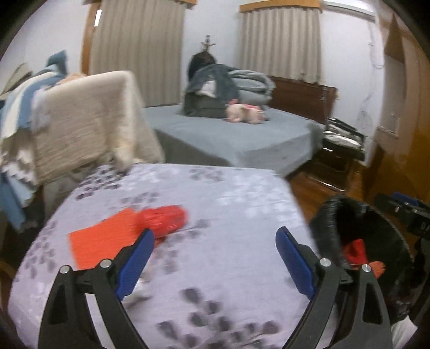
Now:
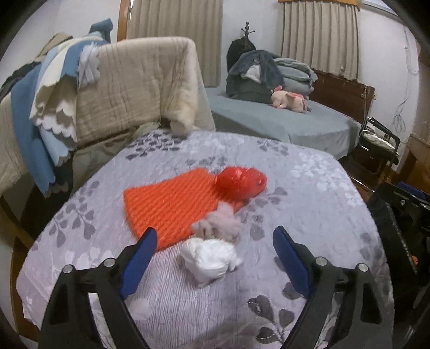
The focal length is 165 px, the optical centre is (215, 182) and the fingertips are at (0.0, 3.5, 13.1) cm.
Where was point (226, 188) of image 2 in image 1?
[145, 227]
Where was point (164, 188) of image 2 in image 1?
[98, 230]
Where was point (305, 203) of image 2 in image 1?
[227, 233]
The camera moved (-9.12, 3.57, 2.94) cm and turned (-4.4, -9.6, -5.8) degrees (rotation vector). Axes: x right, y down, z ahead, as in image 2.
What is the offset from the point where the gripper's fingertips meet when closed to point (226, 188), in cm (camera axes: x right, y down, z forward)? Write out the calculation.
In image 1: (145, 227)
Lens distortion: too large to triangulate
Depth ≈ 21.6 cm
Right of the camera = (x - centre x) × depth / focal length = (226 - 215) × 21.6 / 165 = 1.4 cm
Down from the camera = (y - centre y) × depth / focal length = (188 - 182) × 21.6 / 165 = 0.8 cm
Offset = (right, down, depth) - fingertips = (1.4, 0.8, 21.6) - (0.0, 3.5, 13.1) = (1.4, -2.7, 8.5) cm
Is that point where the fingertips would close? no
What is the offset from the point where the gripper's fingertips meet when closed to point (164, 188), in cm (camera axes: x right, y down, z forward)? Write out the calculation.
In image 1: (98, 230)
Lens distortion: too large to triangulate
Depth ≈ 22.2 cm
Right of the camera ≈ -7.0 cm
Down from the camera ≈ 0.7 cm
Offset = (right, down, depth) - fingertips = (-7.0, 0.7, 22.2) - (0.0, 3.5, 13.1) = (-7.0, -2.8, 9.1) cm
Is that point where the fingertips would close? no
